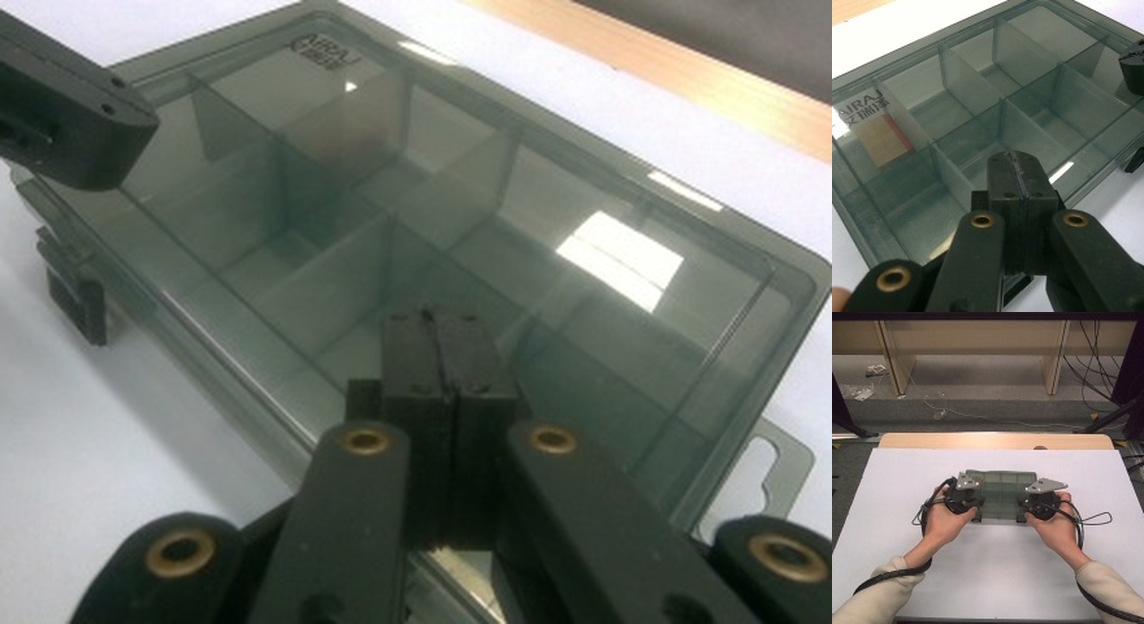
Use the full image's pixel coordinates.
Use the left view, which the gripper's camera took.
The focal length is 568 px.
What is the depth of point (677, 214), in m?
0.165
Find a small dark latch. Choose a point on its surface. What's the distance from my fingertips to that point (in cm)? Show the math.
Where the fingertips would meet: pixel (421, 345), depth ≈ 11.2 cm
Small dark latch: pixel (76, 305), depth ≈ 16.4 cm
Forward = object depth − fingertip depth = 16.4 − 11.2 = 5.2 cm
Right of the fingertips ≈ -9.6 cm
Down from the fingertips ≈ -0.9 cm
Distance = √(forward² + right² + down²) = √(5.2² + (-9.6)² + (-0.9)²) = 11.0 cm
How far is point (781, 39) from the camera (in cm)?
173.6
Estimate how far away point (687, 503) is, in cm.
9.8
